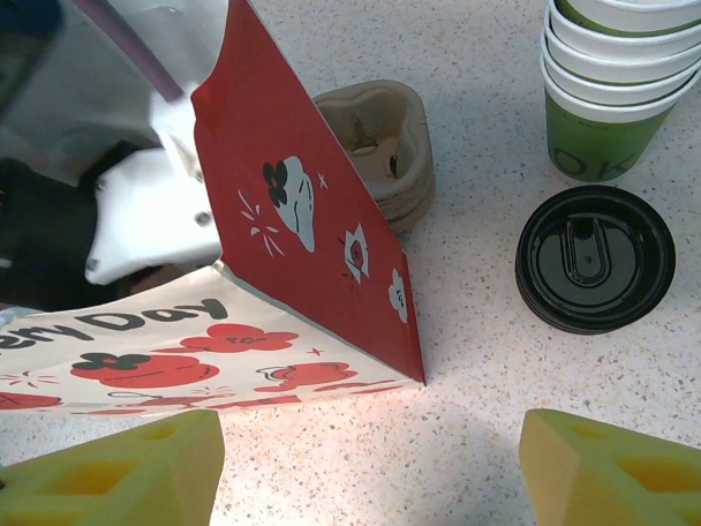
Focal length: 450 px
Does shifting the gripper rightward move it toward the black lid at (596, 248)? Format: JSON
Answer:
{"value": true}
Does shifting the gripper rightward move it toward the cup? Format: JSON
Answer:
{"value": true}
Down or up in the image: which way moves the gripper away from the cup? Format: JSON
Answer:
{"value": "down"}
